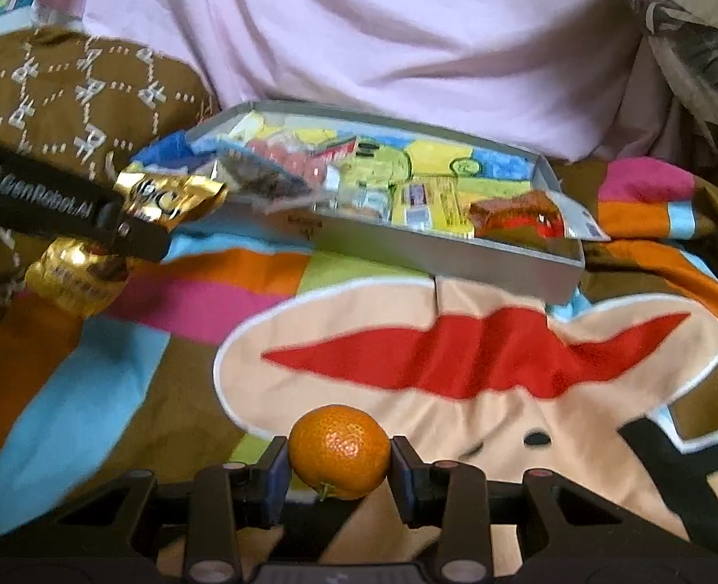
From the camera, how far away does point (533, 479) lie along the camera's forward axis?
0.084m

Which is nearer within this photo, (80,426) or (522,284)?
(80,426)

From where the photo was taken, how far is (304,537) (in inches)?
5.99

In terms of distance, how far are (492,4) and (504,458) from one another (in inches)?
20.32

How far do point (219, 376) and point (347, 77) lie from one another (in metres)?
0.385

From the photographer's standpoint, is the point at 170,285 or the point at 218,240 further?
the point at 218,240

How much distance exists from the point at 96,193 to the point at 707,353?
289 mm

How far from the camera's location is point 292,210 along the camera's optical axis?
272 mm

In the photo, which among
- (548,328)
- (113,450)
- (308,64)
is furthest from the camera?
(308,64)

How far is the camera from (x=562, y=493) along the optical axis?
7.7 cm

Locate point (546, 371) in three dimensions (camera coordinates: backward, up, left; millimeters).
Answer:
(-233, -44, -110)

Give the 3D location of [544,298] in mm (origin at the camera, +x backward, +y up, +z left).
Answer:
(-263, -2, -121)

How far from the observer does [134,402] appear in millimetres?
206

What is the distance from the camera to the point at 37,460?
15.6 cm

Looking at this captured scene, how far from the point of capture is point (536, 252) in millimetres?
249

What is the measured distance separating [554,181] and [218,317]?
32.2 cm

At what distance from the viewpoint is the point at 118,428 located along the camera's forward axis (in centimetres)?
19.1
